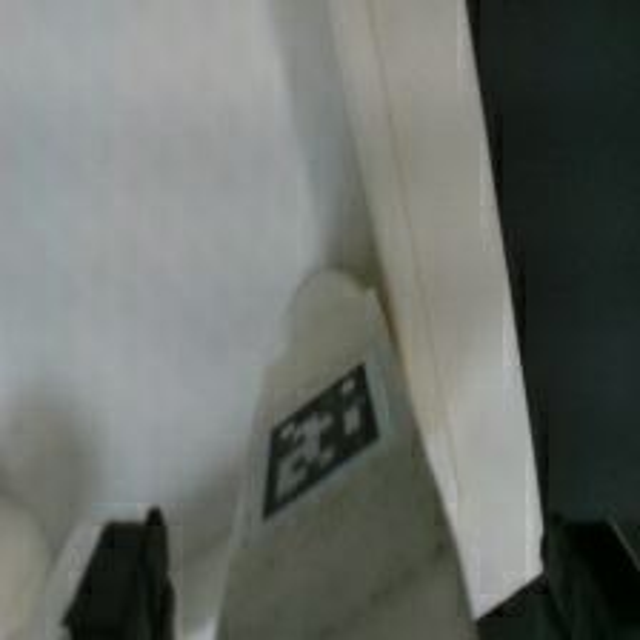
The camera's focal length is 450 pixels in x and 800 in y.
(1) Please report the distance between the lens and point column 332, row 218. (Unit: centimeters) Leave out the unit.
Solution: 13.4
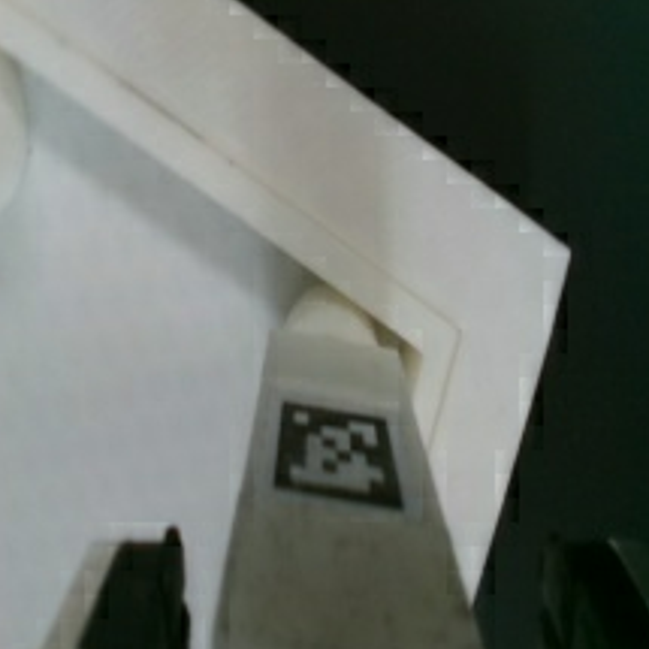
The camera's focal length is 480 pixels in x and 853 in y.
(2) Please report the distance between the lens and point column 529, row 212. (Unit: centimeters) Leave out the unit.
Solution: 14.2
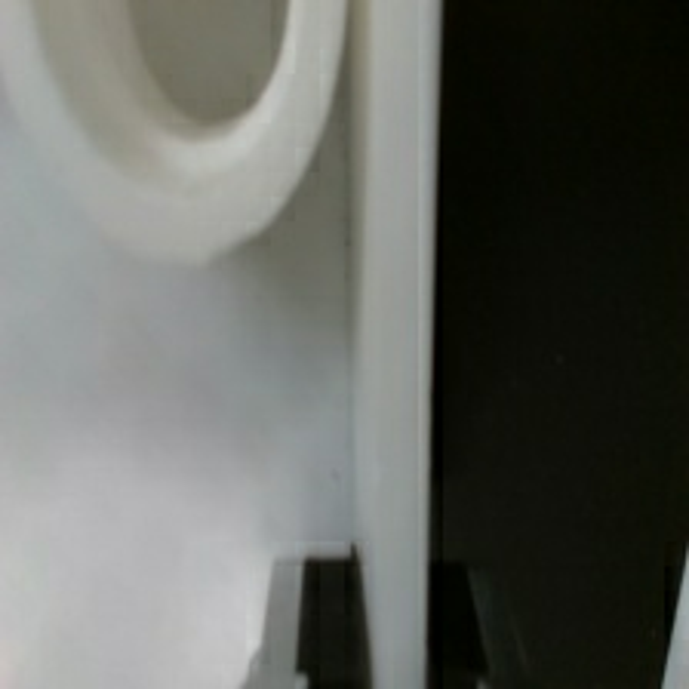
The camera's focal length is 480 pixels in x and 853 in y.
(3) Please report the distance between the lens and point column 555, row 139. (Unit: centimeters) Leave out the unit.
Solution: 9.3
